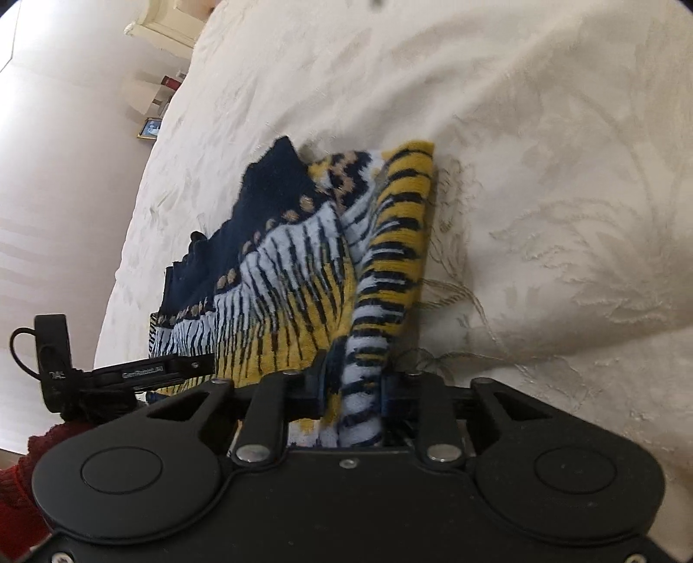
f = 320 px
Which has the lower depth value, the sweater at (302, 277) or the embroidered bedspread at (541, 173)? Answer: The embroidered bedspread is nearer the lens.
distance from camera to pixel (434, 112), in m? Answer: 0.157 m or so.
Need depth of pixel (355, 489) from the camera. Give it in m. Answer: Roughly 0.048 m.
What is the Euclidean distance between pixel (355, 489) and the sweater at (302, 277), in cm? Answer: The distance is about 15.4 cm.
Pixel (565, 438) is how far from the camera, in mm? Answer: Around 53 mm.
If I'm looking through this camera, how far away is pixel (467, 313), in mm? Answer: Somewhere near 132 mm.
